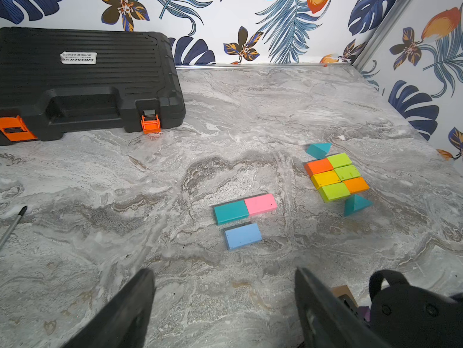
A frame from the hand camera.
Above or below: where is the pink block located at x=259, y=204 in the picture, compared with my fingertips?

In the picture, the pink block located at x=259, y=204 is above the fingertips.

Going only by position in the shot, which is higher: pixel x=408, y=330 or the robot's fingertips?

The robot's fingertips are higher in the shot.

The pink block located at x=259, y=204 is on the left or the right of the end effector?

Right, that's it.

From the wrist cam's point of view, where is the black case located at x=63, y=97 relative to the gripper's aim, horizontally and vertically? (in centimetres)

Move the gripper 30.2 cm left and 3.0 cm up.

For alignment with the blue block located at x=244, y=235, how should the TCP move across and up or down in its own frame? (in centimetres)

The alignment correction needed for the blue block located at x=244, y=235 in the end effector's frame is 3.2 cm right and 16.2 cm down.

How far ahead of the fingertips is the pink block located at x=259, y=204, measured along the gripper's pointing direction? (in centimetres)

That'd be 24.4 cm.

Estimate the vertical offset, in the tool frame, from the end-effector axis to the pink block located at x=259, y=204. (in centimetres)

For the arm to point straight at the pink block located at x=259, y=204, its up/down shift in the gripper frame is 14.1 cm down.

